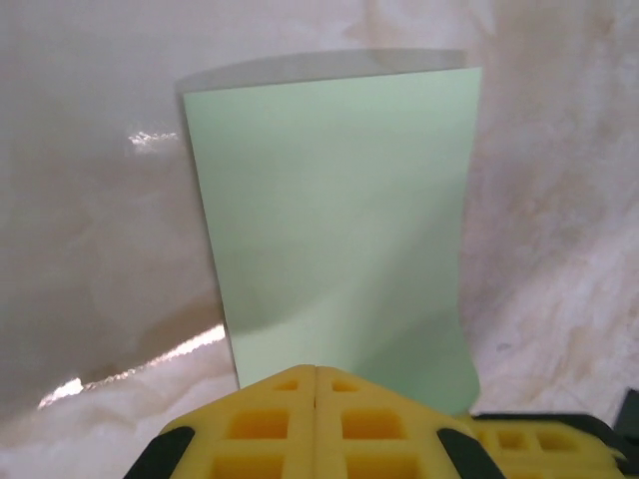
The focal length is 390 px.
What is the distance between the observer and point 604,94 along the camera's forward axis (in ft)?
0.61

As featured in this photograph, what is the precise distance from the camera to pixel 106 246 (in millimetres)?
87

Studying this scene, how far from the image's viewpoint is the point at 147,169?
0.09 m

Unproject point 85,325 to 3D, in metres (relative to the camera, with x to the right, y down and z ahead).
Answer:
(-0.052, 0.019, 0.088)

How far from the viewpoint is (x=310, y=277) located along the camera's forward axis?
119mm

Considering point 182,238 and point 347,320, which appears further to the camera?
point 347,320

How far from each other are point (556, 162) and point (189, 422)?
7.31 inches

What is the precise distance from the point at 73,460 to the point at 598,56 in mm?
245

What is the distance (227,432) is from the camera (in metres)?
0.07

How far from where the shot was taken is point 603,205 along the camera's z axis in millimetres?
216

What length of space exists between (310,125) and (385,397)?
0.07m

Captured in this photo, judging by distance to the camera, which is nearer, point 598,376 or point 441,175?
point 441,175

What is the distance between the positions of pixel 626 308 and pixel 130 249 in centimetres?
33.1

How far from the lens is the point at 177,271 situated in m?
0.10

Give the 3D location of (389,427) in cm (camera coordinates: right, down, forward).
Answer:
(1.4, 3.4, 7.2)

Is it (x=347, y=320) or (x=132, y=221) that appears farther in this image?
(x=347, y=320)

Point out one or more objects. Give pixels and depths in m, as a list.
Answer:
- sheet [339,220]: 0.119 m

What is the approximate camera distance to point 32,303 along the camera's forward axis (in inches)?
3.21
